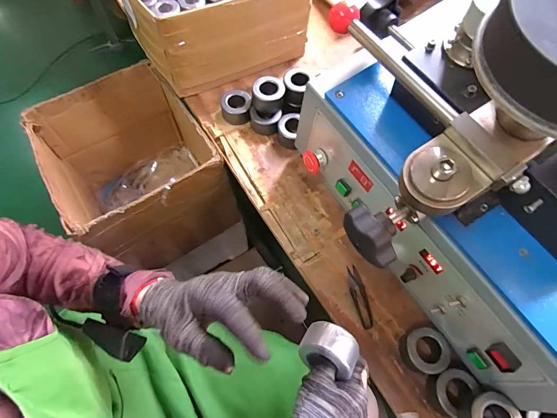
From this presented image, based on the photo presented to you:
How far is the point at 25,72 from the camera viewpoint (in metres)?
1.634

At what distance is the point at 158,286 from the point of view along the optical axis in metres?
0.340

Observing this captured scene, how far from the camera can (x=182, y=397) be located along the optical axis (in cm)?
45.5

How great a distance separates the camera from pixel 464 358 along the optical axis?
453 mm

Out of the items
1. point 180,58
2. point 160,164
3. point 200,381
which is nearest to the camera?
point 200,381

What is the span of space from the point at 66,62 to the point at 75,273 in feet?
5.408

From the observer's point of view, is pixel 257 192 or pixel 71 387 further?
pixel 257 192

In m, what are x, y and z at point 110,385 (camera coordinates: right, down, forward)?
(-0.211, 0.222, 0.419)

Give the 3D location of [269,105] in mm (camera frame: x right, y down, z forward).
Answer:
(-17, -198, 640)

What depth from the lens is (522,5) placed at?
0.200 metres

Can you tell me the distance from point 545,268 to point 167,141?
0.832 m

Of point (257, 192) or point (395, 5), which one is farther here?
point (257, 192)

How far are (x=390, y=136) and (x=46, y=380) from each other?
17.53 inches

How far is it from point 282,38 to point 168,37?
0.229 metres

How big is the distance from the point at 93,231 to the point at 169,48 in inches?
13.59

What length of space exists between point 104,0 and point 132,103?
3.691ft

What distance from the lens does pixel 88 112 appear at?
0.742 m

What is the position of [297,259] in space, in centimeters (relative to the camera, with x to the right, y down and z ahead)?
(3.2, 8.5, 55.8)

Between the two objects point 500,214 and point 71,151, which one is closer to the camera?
point 500,214

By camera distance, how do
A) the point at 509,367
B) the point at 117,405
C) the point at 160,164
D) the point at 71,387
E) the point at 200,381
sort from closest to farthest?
the point at 71,387 → the point at 509,367 → the point at 117,405 → the point at 200,381 → the point at 160,164

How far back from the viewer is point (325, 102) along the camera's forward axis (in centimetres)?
47.4

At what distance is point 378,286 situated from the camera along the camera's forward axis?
0.547 meters

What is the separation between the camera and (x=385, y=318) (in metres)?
0.518
